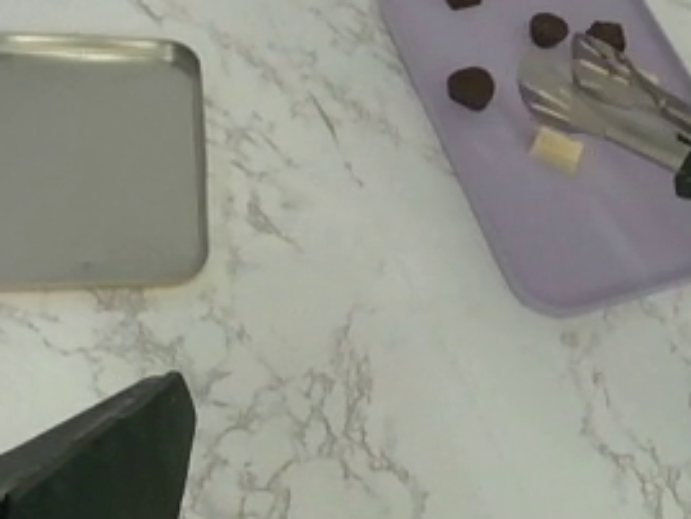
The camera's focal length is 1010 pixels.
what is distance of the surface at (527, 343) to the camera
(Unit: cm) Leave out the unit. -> 62.9
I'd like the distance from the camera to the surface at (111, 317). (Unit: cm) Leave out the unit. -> 59.9
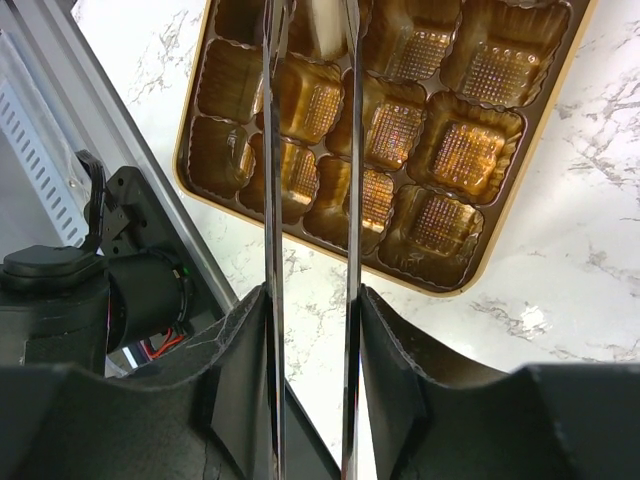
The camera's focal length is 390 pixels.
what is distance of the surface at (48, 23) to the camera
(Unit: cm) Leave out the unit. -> 34.1
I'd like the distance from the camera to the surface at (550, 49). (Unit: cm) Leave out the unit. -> 17.8
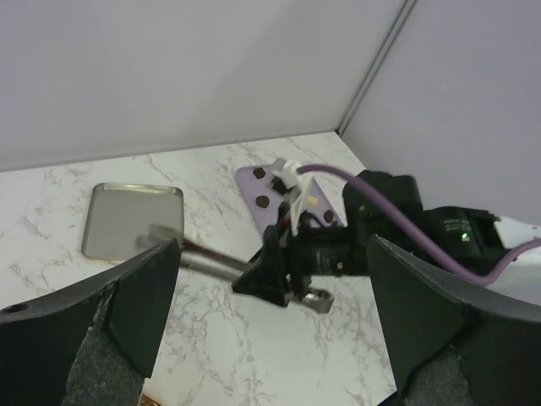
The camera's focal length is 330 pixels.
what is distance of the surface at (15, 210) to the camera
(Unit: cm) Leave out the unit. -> 62.3
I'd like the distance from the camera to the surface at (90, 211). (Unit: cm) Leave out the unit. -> 66.5
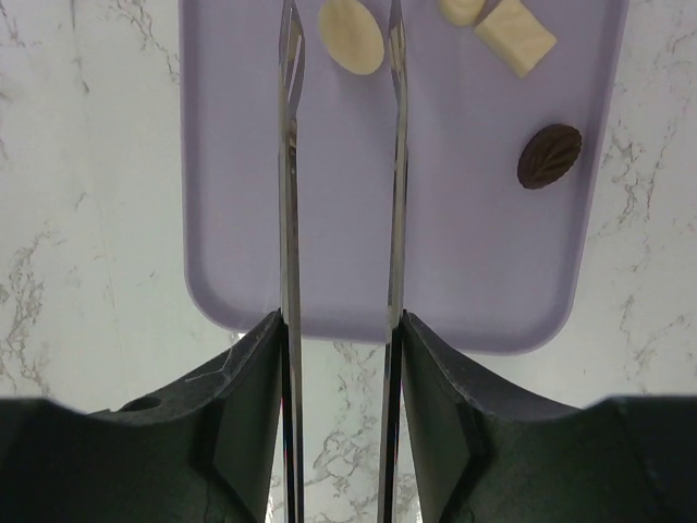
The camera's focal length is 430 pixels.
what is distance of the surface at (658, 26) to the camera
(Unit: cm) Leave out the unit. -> 21.3
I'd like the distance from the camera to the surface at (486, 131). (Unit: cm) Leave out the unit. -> 22.8
